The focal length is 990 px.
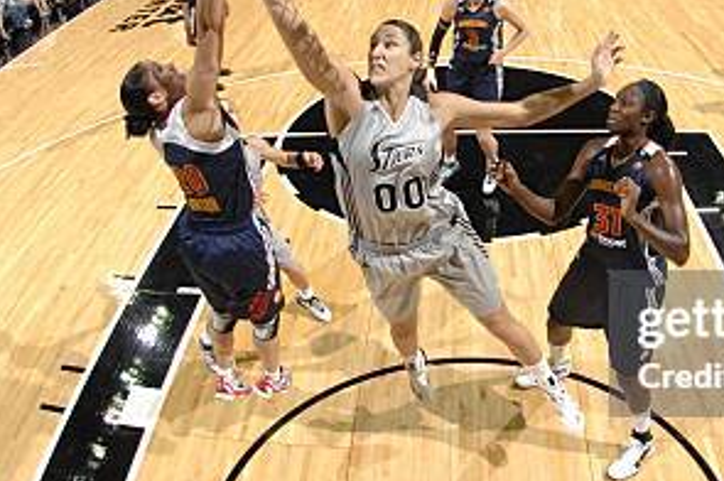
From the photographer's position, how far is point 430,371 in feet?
20.7

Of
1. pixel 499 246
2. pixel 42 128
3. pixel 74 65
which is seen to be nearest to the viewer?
pixel 499 246

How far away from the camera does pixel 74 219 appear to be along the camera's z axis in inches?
345

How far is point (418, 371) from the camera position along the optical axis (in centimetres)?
573

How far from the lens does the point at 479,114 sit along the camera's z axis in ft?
14.3

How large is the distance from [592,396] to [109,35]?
10.4 m

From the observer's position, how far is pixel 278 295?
5567 millimetres

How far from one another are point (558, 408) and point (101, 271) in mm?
3949

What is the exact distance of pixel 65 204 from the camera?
29.7 ft

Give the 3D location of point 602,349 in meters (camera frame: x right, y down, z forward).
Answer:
(1.60, 0.73, 6.51)

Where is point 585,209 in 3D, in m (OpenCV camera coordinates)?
(1.72, -0.23, 7.47)

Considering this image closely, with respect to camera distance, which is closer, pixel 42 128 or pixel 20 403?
pixel 20 403

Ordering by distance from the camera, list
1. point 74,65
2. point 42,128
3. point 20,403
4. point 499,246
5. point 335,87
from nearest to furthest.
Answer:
1. point 335,87
2. point 20,403
3. point 499,246
4. point 42,128
5. point 74,65

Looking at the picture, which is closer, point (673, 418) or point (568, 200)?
point (568, 200)

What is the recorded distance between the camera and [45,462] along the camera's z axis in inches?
234

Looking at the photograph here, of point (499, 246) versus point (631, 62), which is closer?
point (499, 246)

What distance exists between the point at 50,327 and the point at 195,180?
2788mm

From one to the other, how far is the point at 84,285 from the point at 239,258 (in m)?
2.90

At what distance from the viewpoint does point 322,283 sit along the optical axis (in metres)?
7.49

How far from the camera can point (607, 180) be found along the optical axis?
4642mm

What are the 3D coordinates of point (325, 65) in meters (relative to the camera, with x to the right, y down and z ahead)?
(-0.15, -0.72, 4.08)

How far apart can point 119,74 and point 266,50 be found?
188 cm

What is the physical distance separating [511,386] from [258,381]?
5.10 feet
